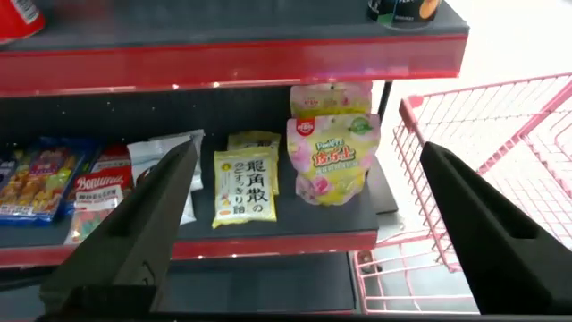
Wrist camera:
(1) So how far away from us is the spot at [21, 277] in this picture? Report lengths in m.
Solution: The depth of the spot at [21, 277] is 0.921 m.
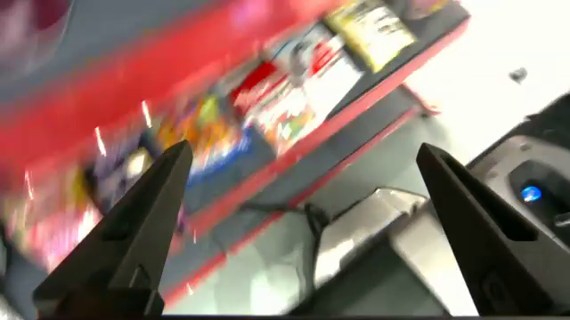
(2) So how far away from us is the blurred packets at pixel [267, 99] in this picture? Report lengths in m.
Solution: The depth of the blurred packets at pixel [267, 99] is 0.571 m.
